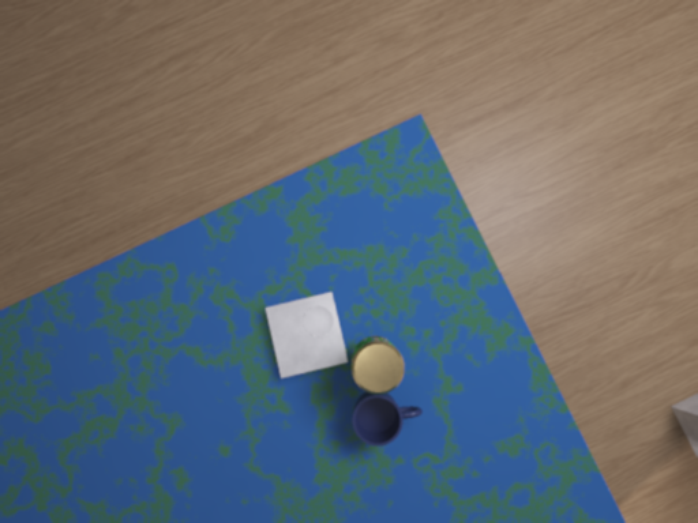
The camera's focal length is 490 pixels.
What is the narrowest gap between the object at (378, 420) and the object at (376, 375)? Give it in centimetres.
~1 cm
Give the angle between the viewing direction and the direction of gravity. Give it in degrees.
~4 degrees
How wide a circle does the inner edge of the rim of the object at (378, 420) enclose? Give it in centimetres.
~7 cm
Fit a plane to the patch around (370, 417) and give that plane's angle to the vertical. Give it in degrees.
~90 degrees
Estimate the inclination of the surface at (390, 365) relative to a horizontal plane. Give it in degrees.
~0 degrees
